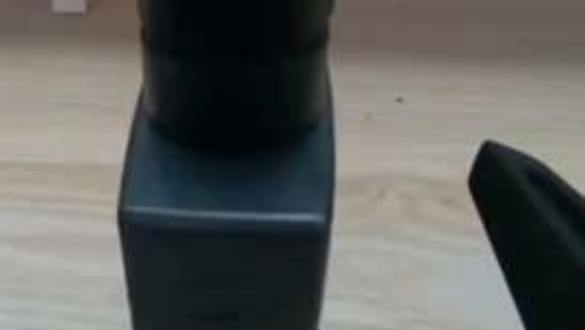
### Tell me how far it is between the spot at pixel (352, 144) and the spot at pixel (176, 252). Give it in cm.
Best guess: 18.3 cm.

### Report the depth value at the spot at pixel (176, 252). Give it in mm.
Looks like 114 mm.

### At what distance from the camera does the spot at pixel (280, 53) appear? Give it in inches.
It's 4.4 in away.

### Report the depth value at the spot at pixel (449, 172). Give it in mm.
Roughly 281 mm.

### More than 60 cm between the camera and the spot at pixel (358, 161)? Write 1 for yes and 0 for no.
0

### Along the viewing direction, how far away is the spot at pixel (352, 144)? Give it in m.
Its depth is about 0.291 m.

